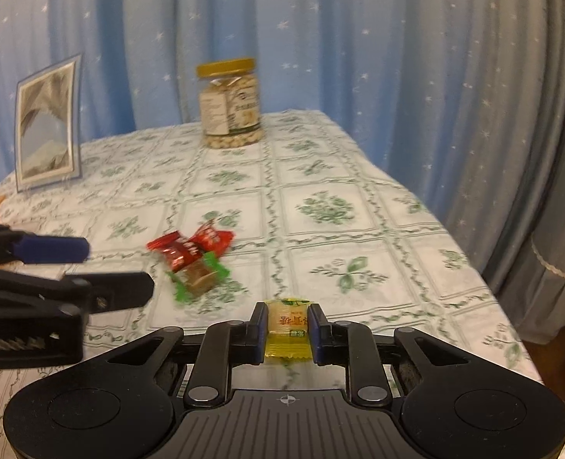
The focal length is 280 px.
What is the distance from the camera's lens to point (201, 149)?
17.20 inches

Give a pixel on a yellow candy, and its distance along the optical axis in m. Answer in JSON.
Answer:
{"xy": [288, 333], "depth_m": 0.119}

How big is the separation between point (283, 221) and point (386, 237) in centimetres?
9.2

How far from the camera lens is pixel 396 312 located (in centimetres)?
17.3

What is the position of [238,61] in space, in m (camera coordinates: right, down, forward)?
(-0.065, -0.250, 0.375)

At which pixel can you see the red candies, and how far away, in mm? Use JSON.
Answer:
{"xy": [189, 246], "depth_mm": 221}

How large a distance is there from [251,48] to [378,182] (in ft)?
1.716

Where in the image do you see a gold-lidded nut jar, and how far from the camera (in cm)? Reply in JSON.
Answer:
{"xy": [229, 103], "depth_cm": 39.6}

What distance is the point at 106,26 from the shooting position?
0.508 meters

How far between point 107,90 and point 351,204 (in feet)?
2.334

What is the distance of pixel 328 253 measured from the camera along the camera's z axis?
0.738ft

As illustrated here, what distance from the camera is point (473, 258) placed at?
104.0 cm

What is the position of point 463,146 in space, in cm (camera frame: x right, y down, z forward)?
(61.8, -29.1, 82.6)

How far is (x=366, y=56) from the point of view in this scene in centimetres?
64.3

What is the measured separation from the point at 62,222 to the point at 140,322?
0.723 ft

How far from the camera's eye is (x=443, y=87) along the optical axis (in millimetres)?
593

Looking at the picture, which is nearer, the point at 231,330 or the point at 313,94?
the point at 231,330

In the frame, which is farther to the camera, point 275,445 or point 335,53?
point 335,53

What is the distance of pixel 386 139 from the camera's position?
2.576 ft

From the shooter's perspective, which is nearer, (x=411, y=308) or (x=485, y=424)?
(x=485, y=424)
